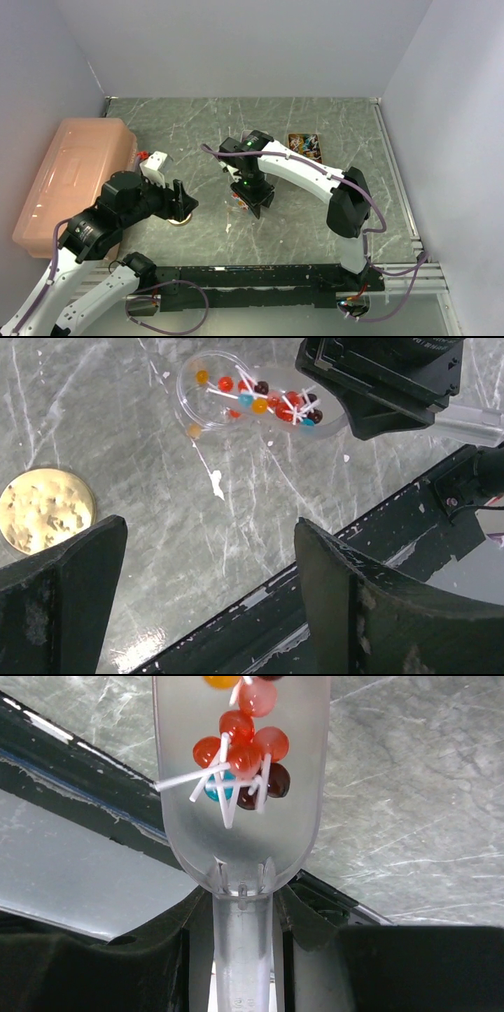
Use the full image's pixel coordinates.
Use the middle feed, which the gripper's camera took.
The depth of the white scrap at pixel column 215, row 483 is 15.9 inches.
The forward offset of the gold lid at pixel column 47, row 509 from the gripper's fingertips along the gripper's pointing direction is 4.3 inches.
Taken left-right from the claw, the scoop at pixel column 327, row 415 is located 3.7 inches right.
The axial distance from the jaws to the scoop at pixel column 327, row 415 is 6.3 inches.
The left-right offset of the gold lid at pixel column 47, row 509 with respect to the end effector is 6.3 inches left.
